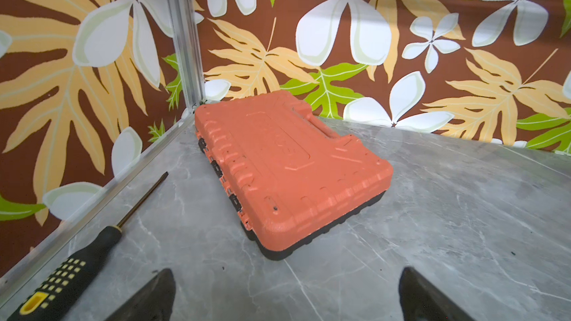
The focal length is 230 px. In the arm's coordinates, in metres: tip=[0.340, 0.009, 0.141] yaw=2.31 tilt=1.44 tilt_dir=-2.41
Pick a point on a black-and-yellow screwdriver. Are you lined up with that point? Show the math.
Black-and-yellow screwdriver: at (67, 276)
Where the gripper would land if lowered straight down: below the picture
Error right in the picture ≈ -0.179 m
Error up in the picture ≈ 0.054 m
Picture right, in the arm's axes = (cos(yaw), sin(yaw)) = (cos(2.31), sin(2.31)) = (-0.674, 0.739)
Picture up, in the arm's axes = (-sin(yaw), cos(yaw)) = (-0.739, -0.674)
Move = error right × picture right + error up × picture up = -0.179 × (-0.674, 0.739) + 0.054 × (-0.739, -0.674) = (0.081, -0.169) m
New position = tip + move = (0.340, 0.009) + (0.081, -0.169) = (0.421, -0.160) m
Distance to move = √(0.081² + (-0.169)²) = 0.187 m
Lined up (within 0.02 m)? 0.187 ≥ 0.02, so no
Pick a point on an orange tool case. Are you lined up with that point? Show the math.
Orange tool case: at (289, 171)
Where the gripper would land if lowered straight down: below the picture
Error right in the picture ≈ 0.010 m
Error up in the picture ≈ 0.158 m
Picture right, in the arm's axes = (cos(yaw), sin(yaw)) = (cos(2.31), sin(2.31)) = (-0.674, 0.739)
Picture up, in the arm's axes = (-sin(yaw), cos(yaw)) = (-0.739, -0.674)
Move = error right × picture right + error up × picture up = 0.010 × (-0.674, 0.739) + 0.158 × (-0.739, -0.674) = (-0.124, -0.099) m
New position = tip + move = (0.340, 0.009) + (-0.124, -0.099) = (0.216, -0.090) m
Distance to move = √((-0.124)² + (-0.099)²) = 0.159 m
Lined up (within 0.02 m)? 0.159 ≥ 0.02, so no
